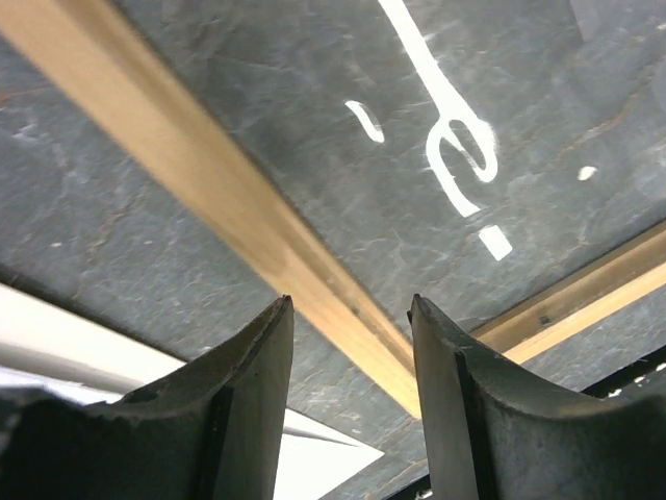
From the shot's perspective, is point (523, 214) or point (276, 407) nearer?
point (276, 407)

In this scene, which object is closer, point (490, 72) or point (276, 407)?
point (276, 407)

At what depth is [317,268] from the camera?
17.9cm

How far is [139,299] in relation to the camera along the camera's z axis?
0.177 meters

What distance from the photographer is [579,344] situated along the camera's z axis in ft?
0.783

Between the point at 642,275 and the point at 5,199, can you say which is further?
the point at 642,275

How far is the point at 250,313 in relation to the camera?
0.189 m

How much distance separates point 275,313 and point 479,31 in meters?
0.107

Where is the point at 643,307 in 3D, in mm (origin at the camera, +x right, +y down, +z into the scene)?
(166, 31, 230)

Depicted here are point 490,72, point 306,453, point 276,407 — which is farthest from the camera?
point 306,453

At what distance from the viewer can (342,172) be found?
15.9cm

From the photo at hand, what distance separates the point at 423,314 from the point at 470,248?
74 mm

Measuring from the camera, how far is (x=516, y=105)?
0.508ft

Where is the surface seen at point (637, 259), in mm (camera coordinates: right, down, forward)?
(138, 5, 196)

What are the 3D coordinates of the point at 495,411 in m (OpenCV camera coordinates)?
(0.022, 0.022, 0.060)

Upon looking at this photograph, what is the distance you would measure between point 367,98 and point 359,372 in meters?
0.133

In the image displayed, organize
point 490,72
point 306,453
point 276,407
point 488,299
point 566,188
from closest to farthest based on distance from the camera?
point 276,407 → point 490,72 → point 566,188 → point 488,299 → point 306,453

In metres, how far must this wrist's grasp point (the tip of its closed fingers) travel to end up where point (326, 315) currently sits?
0.045

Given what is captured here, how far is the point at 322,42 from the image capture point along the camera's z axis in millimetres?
134

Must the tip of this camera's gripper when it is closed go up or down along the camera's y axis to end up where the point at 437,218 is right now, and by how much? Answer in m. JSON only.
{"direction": "up", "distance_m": 0.032}

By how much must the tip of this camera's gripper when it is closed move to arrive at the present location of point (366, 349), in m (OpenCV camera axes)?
(0.009, 0.027, 0.059)

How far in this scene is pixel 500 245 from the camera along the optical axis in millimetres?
190

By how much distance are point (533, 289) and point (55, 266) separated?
0.198m

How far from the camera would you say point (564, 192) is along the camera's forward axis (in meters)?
0.179

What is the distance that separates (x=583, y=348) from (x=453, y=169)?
0.488 feet

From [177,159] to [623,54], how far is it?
155mm

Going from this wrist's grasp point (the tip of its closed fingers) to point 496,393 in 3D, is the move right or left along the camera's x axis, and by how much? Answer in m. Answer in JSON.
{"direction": "right", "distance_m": 0.020}
